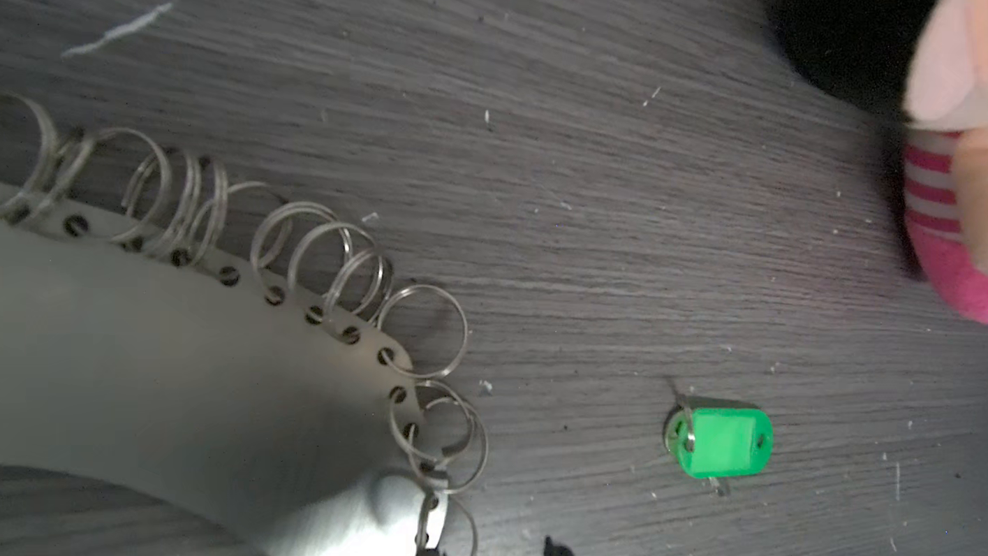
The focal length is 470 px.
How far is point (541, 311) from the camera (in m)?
0.140
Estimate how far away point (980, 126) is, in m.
0.150
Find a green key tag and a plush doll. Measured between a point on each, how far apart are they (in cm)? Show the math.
Green key tag: at (717, 442), depth ~ 16.4 cm
Plush doll: at (963, 20), depth ~ 11.7 cm
Difference in the image plane ~ 11.8 cm
Depth difference = 16.4 - 11.7 = 4.7 cm
Straight-line distance = sqrt(difference in the image plane**2 + depth difference**2) = sqrt(11.8**2 + 4.7**2) = 12.7 cm
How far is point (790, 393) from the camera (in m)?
0.183
